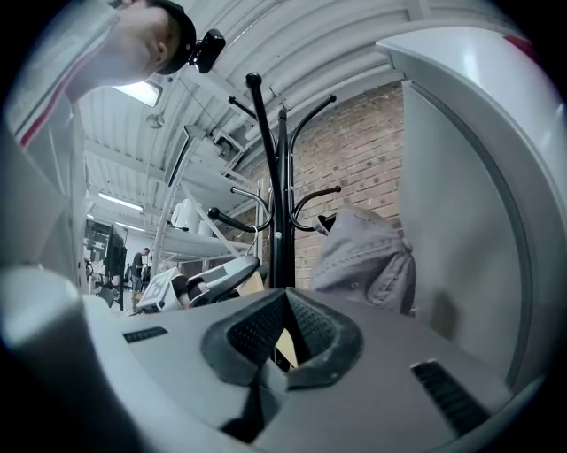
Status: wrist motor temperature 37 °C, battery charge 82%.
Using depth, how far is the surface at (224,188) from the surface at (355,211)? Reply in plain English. distance from the surface at (224,188) to the surface at (355,211) is roughly 38.9 in
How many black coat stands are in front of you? There is one black coat stand.
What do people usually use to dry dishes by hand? A tea towel.
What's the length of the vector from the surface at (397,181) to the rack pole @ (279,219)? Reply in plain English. Taking depth into account, the surface at (397,181) and the rack pole @ (279,219) are 26.0 in apart.
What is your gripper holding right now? My gripper doesn't appear to be holding anything.
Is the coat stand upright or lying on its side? The coat stand is upright.
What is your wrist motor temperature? My wrist motor temperature is 37 °C.
